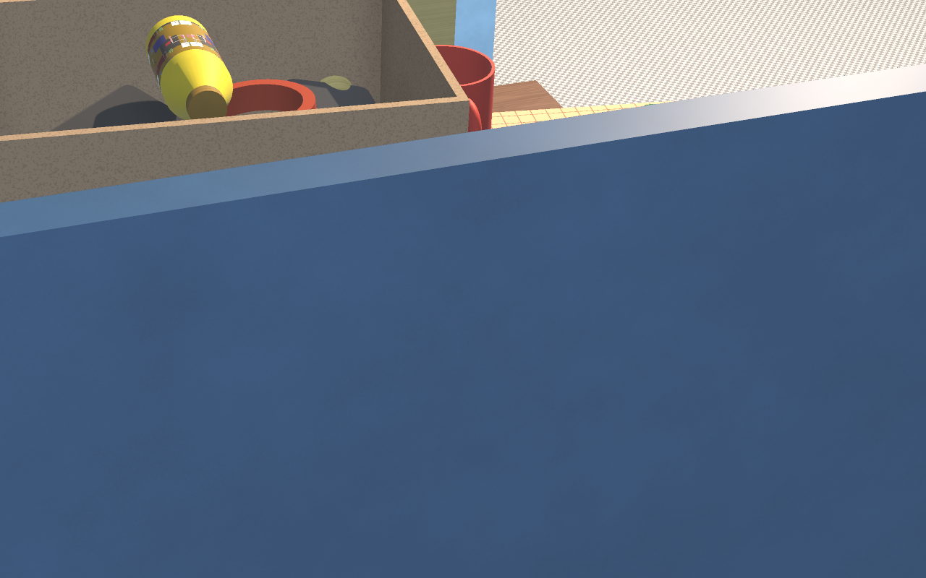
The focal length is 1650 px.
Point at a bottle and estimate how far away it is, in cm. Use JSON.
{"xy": [189, 68], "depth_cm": 128.6}
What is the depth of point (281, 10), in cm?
147.7
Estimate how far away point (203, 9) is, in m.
1.46
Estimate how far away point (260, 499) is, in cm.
57.5
